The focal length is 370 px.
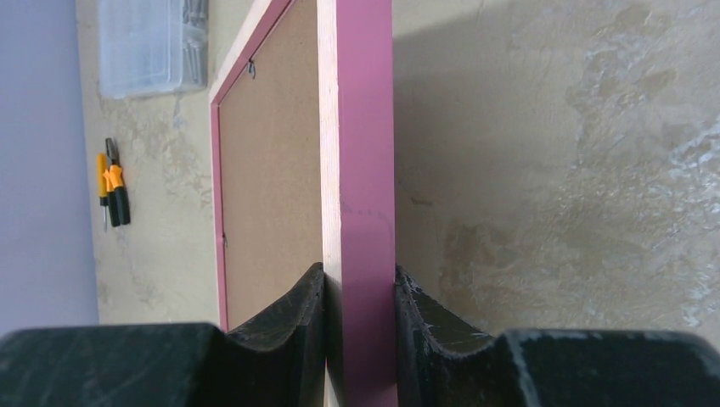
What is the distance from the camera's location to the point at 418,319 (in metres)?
0.087

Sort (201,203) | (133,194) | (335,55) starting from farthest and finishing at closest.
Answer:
(133,194) > (201,203) > (335,55)

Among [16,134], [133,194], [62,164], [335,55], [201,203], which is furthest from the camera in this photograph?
[62,164]

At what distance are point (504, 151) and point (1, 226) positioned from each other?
78.5 cm

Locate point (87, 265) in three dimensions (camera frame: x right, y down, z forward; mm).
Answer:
(-535, 109, 696)

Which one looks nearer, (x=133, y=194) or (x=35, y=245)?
(x=133, y=194)

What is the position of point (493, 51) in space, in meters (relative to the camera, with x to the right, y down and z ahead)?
(0.081, -0.101, 0.235)

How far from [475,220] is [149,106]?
1.615ft

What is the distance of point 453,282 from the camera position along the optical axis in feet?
0.858

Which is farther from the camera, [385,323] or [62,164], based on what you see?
[62,164]

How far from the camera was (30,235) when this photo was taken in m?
0.630

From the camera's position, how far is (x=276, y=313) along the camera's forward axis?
0.090 m

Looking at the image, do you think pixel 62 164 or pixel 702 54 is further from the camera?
pixel 62 164

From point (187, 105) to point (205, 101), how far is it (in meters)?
0.042

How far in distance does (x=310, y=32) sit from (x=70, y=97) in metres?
0.742

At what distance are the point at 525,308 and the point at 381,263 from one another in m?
0.159

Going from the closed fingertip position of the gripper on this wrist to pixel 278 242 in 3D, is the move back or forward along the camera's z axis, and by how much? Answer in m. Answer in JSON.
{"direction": "forward", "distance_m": 0.053}

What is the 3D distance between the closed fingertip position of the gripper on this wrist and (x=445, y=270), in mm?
131

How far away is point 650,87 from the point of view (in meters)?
0.189

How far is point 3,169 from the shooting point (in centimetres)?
60.2

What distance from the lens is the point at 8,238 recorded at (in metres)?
0.608

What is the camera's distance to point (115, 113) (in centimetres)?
58.7

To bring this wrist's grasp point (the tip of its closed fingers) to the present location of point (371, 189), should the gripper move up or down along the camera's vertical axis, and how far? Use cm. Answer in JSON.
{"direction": "up", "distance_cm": 3.2}

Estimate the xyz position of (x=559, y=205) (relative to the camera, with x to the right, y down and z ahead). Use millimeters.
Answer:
(115, -2, 218)

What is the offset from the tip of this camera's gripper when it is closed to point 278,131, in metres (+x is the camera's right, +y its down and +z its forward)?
(-0.046, -0.068, 0.051)

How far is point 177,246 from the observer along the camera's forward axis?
494 mm

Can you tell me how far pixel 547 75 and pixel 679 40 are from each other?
6.1 cm
